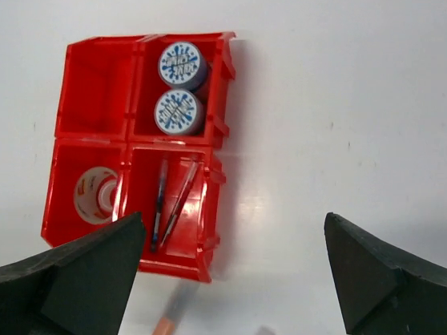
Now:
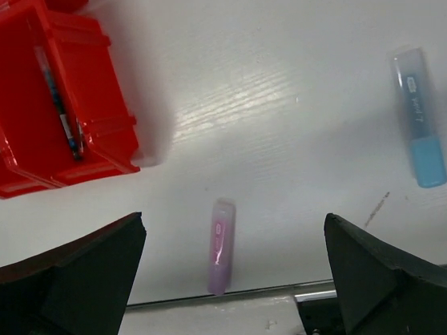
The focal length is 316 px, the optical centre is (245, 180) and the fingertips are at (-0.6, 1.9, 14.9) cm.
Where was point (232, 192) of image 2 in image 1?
[276, 325]
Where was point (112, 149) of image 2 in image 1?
[206, 261]
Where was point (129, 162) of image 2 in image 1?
[207, 272]
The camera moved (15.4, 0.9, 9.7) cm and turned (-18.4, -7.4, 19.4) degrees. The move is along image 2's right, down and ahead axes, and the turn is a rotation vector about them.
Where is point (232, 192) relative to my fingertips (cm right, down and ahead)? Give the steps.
Match in image 1: (276, 325)
Lens distortion: small
Corrected for the turn = (276, 325) rotated by (18.4, 7.4, -19.4) degrees = (341, 195)
Disparity in x = 341 - 232 = 109 px
Pixels from centre = 341 - 245 = 96 px
Depth = (focal length * move right - pixels from centre * move ahead) / disparity = (316 * 15.4 - 96 * 9.7) / 109 = (4866.4 - 931.2) / 109 = 3935.2 / 109 = 36.1 cm
Right of the camera = (x - centre x) * depth / focal length = (232 - 245) * 36.1 / 316 = -1.5 cm
Down from the camera = (y - centre y) * depth / focal length = (192 - 180) * 36.1 / 316 = 1.4 cm
From the fingertips = (right, down, depth) - fingertips = (-1.5, 1.4, 36.1) - (-0.6, 1.9, 14.9) = (-0.9, -0.5, 21.2) cm
If I closed now, would that point be between the fingertips? no
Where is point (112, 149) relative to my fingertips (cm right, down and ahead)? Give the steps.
Match in image 1: (206, 261)
Lens distortion: small
Corrected for the turn = (206, 261) rotated by (18.4, 7.4, -19.4) degrees = (258, 161)
Disparity in x = 258 - 112 = 146 px
Pixels from centre = 258 - 245 = 13 px
Depth = (focal length * move right - pixels from centre * move ahead) / disparity = (316 * 15.4 - 13 * 9.7) / 146 = (4866.4 - 126.1) / 146 = 4740.3 / 146 = 32.5 cm
Right of the camera = (x - centre x) * depth / focal length = (112 - 245) * 32.5 / 316 = -13.7 cm
Down from the camera = (y - centre y) * depth / focal length = (149 - 180) * 32.5 / 316 = -3.2 cm
From the fingertips = (right, down, depth) - fingertips = (-13.7, -3.2, 32.5) - (-0.6, 1.9, 14.9) = (-13.1, -5.1, 17.6) cm
If I closed now, would that point be between the fingertips? no
